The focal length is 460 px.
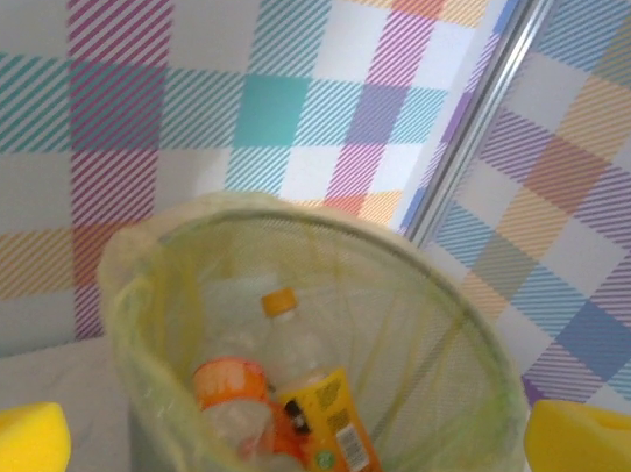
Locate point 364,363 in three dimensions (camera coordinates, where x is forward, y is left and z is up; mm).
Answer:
(431, -47, -121)

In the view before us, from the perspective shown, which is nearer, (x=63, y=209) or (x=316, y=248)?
(x=316, y=248)

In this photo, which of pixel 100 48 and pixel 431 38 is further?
pixel 431 38

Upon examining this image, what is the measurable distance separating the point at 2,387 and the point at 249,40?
45.6cm

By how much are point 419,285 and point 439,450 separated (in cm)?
12.9

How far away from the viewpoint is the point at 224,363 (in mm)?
358

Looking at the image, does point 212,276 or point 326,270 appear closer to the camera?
point 212,276

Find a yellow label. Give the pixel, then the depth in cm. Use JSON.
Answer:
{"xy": [328, 427], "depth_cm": 35.8}

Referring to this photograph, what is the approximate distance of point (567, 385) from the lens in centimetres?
71.4

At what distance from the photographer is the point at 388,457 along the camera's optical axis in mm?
401

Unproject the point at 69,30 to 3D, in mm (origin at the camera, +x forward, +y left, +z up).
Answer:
(370, 203, 169)

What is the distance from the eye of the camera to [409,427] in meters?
0.388

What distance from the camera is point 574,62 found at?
658mm

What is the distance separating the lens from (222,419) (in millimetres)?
322

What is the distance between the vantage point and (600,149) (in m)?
0.646

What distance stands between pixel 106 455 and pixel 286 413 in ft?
0.732

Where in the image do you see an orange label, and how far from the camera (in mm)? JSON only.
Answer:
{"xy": [232, 392], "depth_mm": 337}

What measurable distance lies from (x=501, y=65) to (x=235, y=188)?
1.477 feet

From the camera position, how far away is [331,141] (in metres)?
0.623
